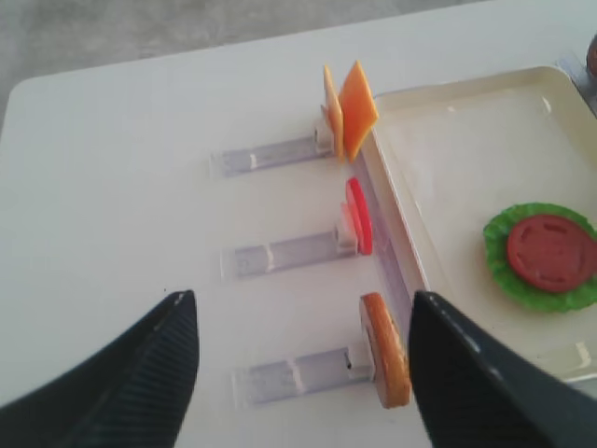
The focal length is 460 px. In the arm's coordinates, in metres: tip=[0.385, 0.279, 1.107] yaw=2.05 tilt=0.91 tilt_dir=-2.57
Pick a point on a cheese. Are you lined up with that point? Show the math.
Cheese: pixel (349, 108)
Going straight down, the gripper lands at: (340, 425)
Error right in the picture: about 0.028 m
Error up in the picture: about 0.319 m
Picture right, in the arm's axes = (cos(yaw), sin(yaw)) = (cos(2.05), sin(2.05)) = (-0.461, 0.887)
Picture up, in the arm's axes = (-sin(yaw), cos(yaw)) = (-0.887, -0.461)
Move = error right * picture right + error up * picture up = 0.028 * (-0.461, 0.887) + 0.319 * (-0.887, -0.461) = (-0.296, -0.122) m
Target = tip + move = (0.385, 0.279) + (-0.296, -0.122) = (0.089, 0.157) m
Length of the move = sqrt((-0.296)^2 + (-0.122)^2) = 0.320 m
Lined up (within 0.02 m)? 0.320 >= 0.02, so no
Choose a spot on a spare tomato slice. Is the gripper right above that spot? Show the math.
Spare tomato slice: pixel (359, 215)
Going straight down, the gripper lands at: (340, 425)
Error right in the picture: about 0.029 m
Error up in the picture: about 0.169 m
Picture right, in the arm's axes = (cos(yaw), sin(yaw)) = (cos(2.05), sin(2.05)) = (-0.461, 0.887)
Picture up, in the arm's axes = (-sin(yaw), cos(yaw)) = (-0.887, -0.461)
Move = error right * picture right + error up * picture up = 0.029 * (-0.461, 0.887) + 0.169 * (-0.887, -0.461) = (-0.163, -0.052) m
Target = tip + move = (0.385, 0.279) + (-0.163, -0.052) = (0.222, 0.227) m
Length of the move = sqrt((-0.163)^2 + (-0.052)^2) = 0.171 m
Lined up (within 0.02 m)? 0.171 >= 0.02, so no
